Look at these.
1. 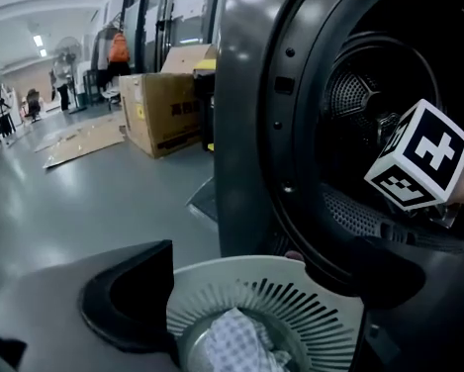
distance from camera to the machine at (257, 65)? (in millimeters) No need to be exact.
approx. 111 millimeters
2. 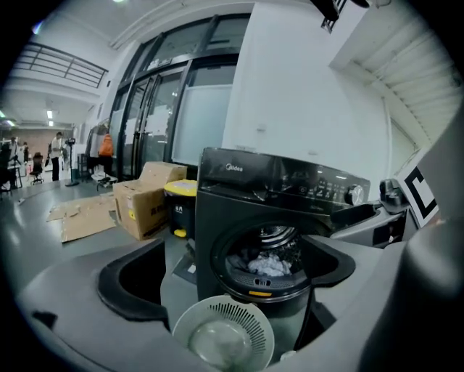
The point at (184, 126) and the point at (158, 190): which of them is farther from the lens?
the point at (184, 126)
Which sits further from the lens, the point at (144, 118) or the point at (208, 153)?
the point at (144, 118)
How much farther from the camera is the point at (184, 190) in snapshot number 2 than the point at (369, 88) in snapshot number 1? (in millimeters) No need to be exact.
563 millimeters
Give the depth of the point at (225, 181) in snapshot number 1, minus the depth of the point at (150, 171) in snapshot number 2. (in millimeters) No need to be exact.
-878 millimeters
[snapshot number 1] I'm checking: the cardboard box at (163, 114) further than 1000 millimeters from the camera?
no
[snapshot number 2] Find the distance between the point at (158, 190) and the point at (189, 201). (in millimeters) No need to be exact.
approx. 361 millimeters
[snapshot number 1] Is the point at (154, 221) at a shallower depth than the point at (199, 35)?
yes
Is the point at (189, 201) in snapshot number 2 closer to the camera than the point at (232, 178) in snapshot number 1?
no
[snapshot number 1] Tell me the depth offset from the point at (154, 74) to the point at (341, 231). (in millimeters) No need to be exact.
approx. -461 millimeters
